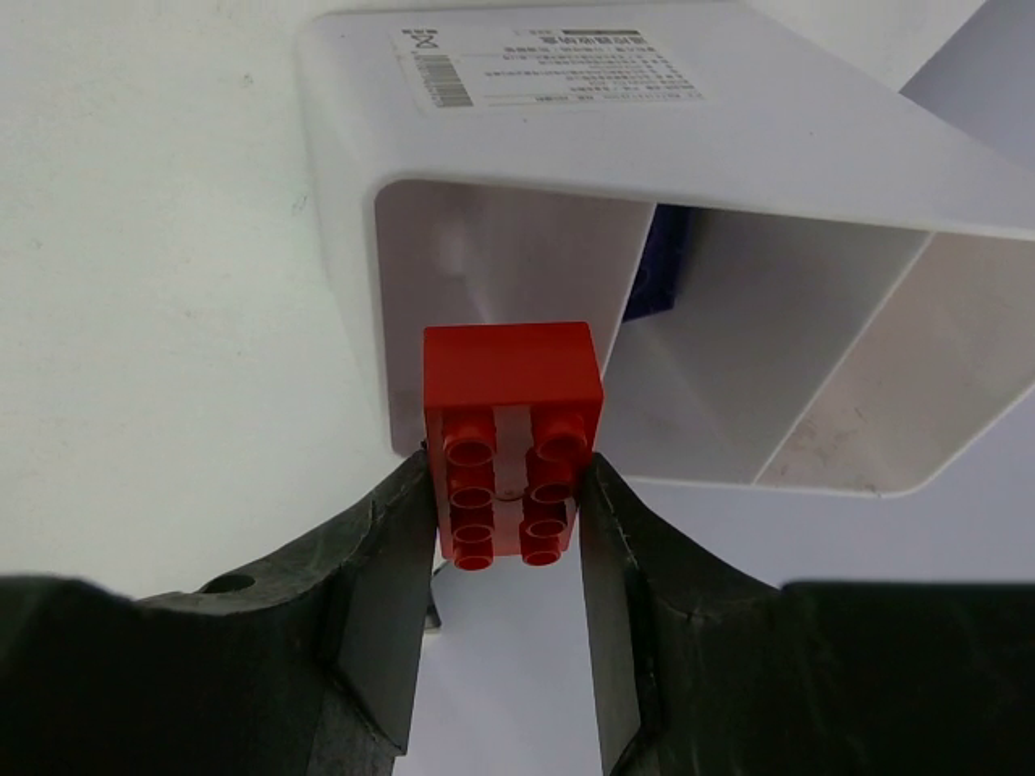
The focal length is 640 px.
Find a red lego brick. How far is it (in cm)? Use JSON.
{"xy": [510, 379], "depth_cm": 11.5}
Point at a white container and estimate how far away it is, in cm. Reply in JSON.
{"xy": [647, 130], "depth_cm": 13.0}
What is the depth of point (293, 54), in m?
0.155
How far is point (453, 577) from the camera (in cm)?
48.3
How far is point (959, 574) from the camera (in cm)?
26.0
